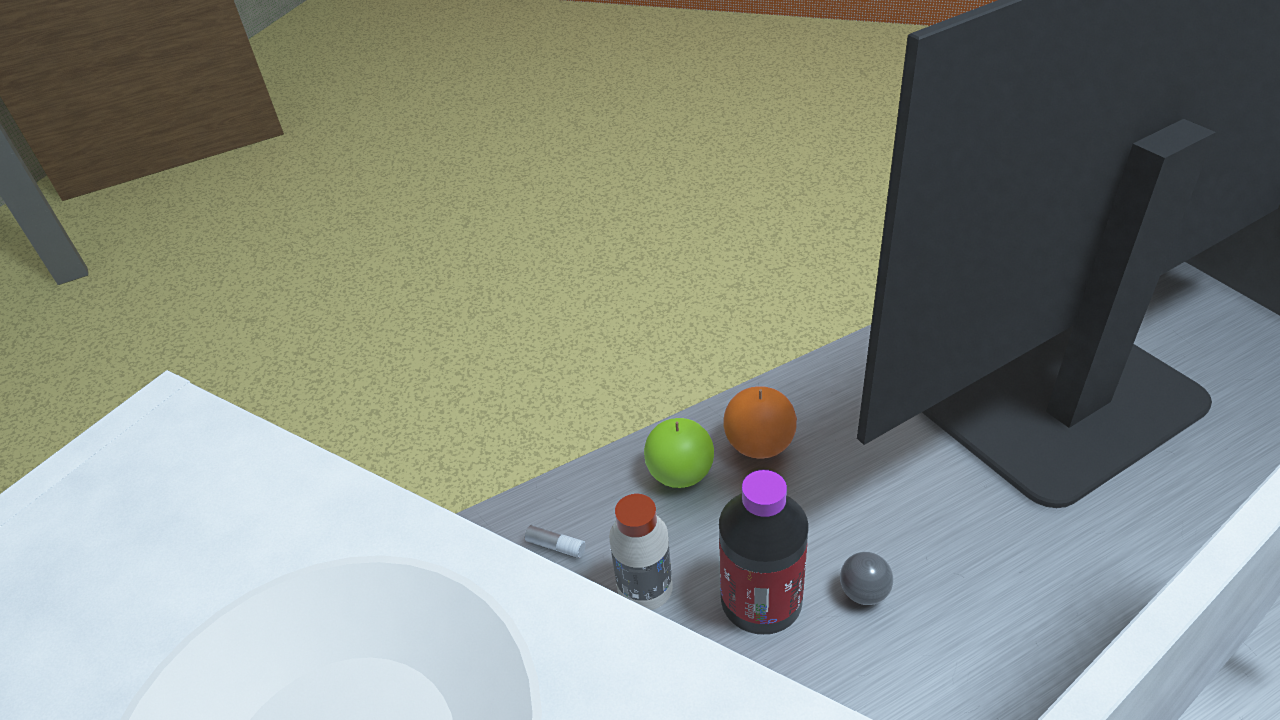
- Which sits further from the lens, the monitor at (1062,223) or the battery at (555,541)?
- The battery
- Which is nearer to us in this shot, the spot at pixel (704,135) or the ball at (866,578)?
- The ball at (866,578)
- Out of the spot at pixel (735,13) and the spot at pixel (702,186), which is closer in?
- The spot at pixel (702,186)
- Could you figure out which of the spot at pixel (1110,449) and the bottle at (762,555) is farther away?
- The spot at pixel (1110,449)
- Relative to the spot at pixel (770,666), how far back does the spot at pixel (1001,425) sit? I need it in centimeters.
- 14.1 centimetres
